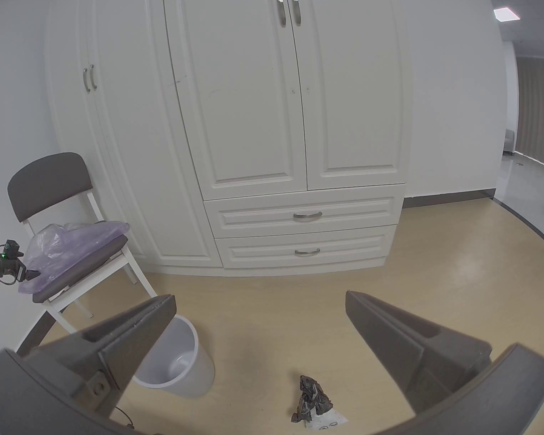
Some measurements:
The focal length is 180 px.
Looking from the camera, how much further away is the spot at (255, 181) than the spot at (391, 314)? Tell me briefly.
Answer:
Looks like 0.580 metres.
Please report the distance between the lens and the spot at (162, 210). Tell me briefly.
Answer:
0.721 metres, roughly.
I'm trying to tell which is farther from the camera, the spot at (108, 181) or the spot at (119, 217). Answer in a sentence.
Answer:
The spot at (119, 217) is deeper.
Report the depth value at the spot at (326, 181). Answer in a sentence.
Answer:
The depth is 0.640 metres.
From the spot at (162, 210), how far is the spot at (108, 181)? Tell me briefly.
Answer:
roughly 0.317 metres
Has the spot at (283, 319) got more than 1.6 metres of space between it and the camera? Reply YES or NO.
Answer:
NO
